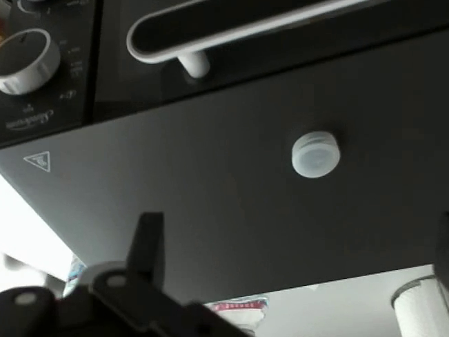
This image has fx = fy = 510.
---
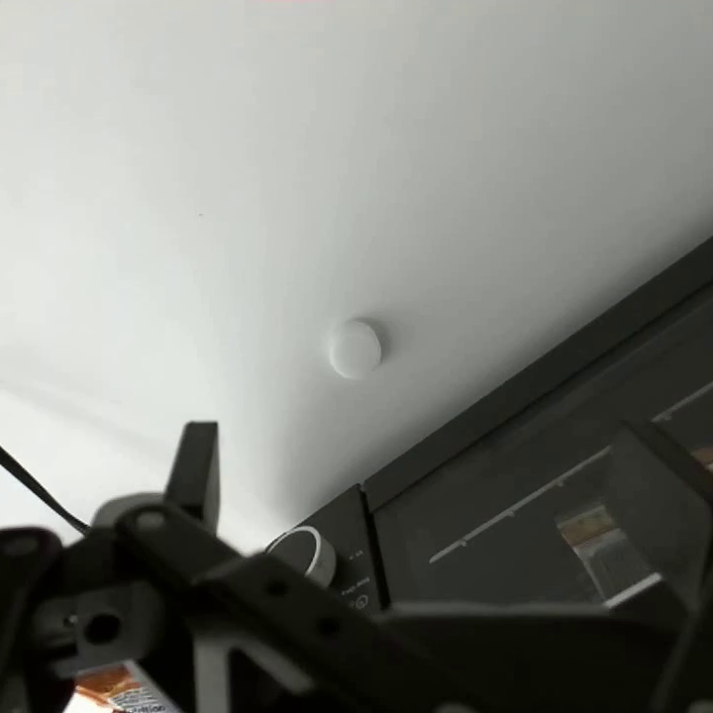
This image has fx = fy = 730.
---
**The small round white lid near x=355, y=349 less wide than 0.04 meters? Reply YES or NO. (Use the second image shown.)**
YES.

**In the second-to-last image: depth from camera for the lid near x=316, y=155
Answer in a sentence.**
It's about 0.276 meters away.

